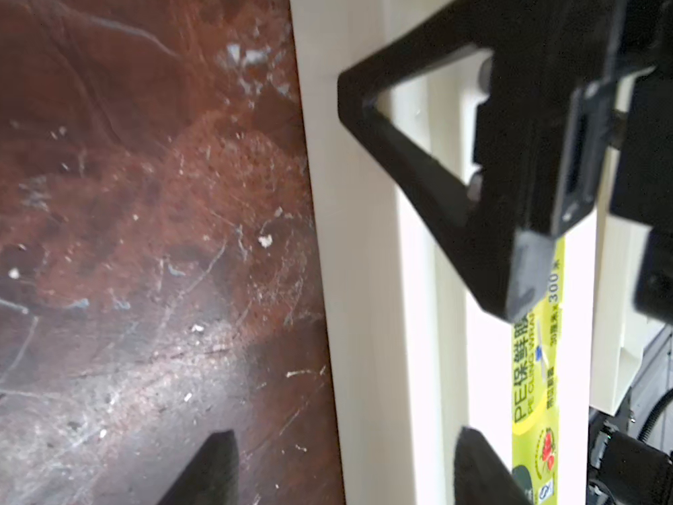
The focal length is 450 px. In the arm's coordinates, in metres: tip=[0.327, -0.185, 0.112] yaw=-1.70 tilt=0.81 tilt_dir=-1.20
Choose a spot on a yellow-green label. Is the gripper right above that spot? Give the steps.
Yellow-green label: at (537, 329)
Where the gripper would land: (163, 318)
Error right in the image ~ 0.108 m
Error up in the image ~ -0.007 m
Image right, in the arm's axes = (cos(yaw), sin(yaw)) = (cos(-1.70), sin(-1.70)) = (-0.129, -0.992)
Image up, in the arm's axes = (-sin(yaw), cos(yaw)) = (0.992, -0.129)
Move = error right * image right + error up * image up = 0.108 * (-0.129, -0.992) + (-0.007) * (0.992, -0.129) = (-0.021, -0.106) m
Goal = tip + move = (0.327, -0.185) + (-0.021, -0.106) = (0.306, -0.291) m
Length of the move = sqrt((-0.021)**2 + (-0.106)**2) = 0.108 m
Lined up (within 0.02 m)? 0.108 >= 0.02, so no
